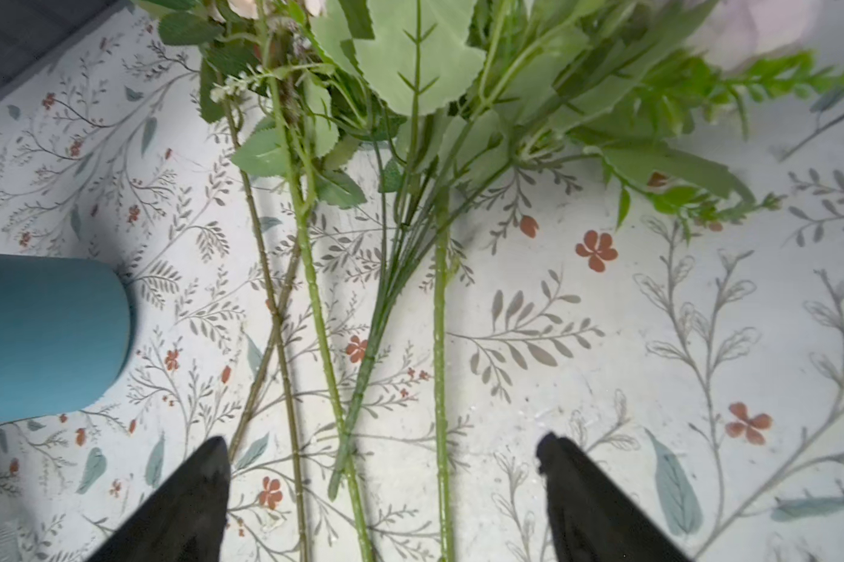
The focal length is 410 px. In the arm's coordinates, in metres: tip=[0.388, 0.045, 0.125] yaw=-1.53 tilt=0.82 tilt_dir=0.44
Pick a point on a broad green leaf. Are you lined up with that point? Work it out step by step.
Broad green leaf: pixel (420, 66)
Where the gripper would land if lowered vertically: (475, 401)
Error right in the picture: about 0.003 m
Error up in the picture: about 0.117 m
Picture right, in the arm's axes = (cos(yaw), sin(yaw)) = (cos(-1.53), sin(-1.53)) = (0.041, -0.999)
Picture up, in the arm's axes = (-sin(yaw), cos(yaw)) = (0.999, 0.041)
Move = error right * picture right + error up * picture up = 0.003 * (0.041, -0.999) + 0.117 * (0.999, 0.041) = (0.117, 0.002) m
Target = tip + move = (0.388, 0.045) + (0.117, 0.002) = (0.505, 0.047) m
Length of the move = sqrt(0.117^2 + 0.002^2) = 0.117 m
Lined up (within 0.02 m)? 0.117 >= 0.02, so no
